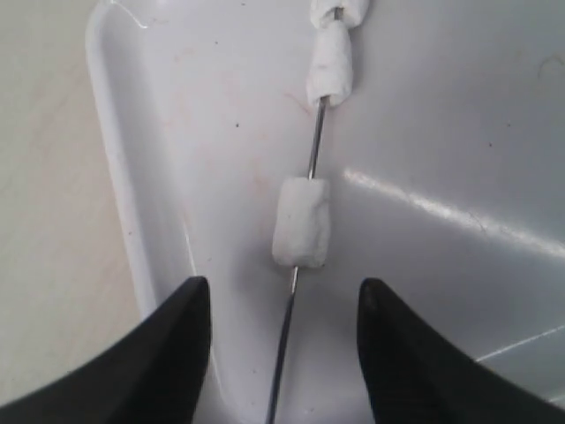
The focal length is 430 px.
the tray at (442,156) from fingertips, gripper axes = Right by 2.1 inches, then up by 1.2 inches, then forward by 1.6 inches
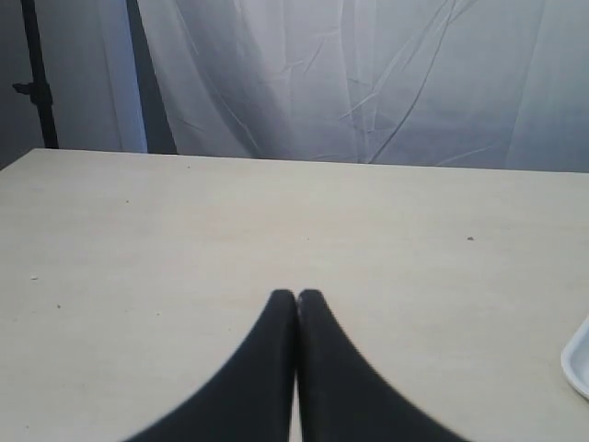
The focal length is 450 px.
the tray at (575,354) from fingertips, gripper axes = Right by 8.5 inches, then down by 6.3 inches, then forward by 7.3 inches
